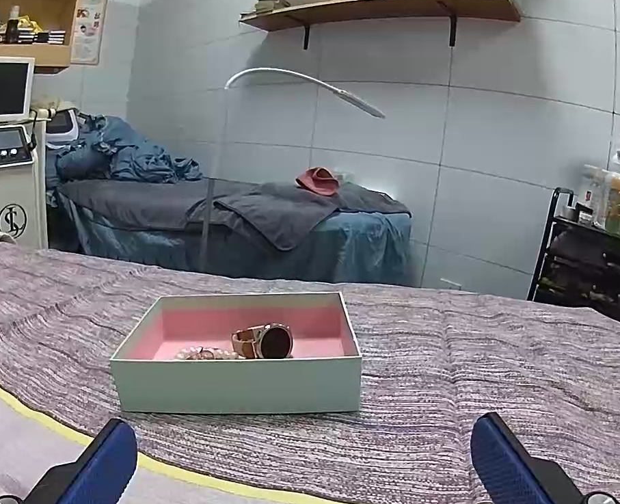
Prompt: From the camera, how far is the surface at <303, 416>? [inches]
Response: 12.2 in

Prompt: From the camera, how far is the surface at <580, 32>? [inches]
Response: 41.2 in

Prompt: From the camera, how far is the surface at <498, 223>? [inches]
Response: 53.2 in

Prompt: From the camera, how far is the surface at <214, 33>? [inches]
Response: 83.4 in

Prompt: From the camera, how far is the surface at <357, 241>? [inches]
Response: 43.9 in

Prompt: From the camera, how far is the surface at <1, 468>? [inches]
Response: 8.0 in

